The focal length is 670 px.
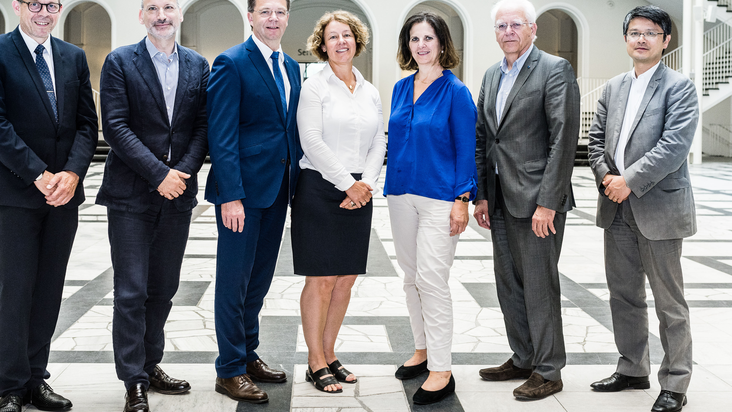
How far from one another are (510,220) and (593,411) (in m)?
0.86

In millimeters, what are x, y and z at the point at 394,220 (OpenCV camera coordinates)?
(128, 66, 3009)

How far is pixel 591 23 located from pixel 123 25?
12741 mm

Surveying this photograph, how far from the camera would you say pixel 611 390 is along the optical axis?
2912 millimetres

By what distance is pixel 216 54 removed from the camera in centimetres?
2300

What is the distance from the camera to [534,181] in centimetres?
289

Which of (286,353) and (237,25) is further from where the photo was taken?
(237,25)

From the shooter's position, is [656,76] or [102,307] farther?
[102,307]

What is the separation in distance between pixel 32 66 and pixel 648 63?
8.28ft

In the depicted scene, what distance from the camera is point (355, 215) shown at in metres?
2.91

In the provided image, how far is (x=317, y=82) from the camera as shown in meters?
2.81

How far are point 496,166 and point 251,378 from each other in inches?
57.4

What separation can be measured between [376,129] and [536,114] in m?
0.70

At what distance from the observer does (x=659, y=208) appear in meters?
2.81

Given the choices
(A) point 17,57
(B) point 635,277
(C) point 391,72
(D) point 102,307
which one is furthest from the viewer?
(C) point 391,72

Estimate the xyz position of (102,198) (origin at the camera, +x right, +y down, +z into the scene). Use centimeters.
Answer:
(-106, -3, 267)

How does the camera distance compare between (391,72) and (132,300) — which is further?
(391,72)

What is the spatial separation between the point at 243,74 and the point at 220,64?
103 mm

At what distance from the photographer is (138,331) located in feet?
8.80

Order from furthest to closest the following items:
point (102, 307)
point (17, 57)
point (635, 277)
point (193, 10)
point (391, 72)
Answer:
point (193, 10) → point (391, 72) → point (102, 307) → point (635, 277) → point (17, 57)

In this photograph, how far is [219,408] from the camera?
266cm

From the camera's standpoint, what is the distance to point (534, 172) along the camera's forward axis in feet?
9.50

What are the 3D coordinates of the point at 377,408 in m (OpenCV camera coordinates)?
(0.05, 0.81, 2.69)
